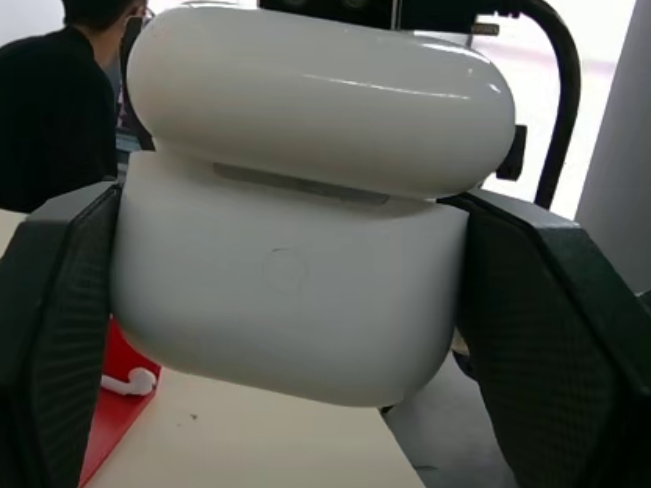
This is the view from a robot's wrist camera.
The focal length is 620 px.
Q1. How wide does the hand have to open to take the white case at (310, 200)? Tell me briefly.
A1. The white case at (310, 200) has a width of 4.9 cm.

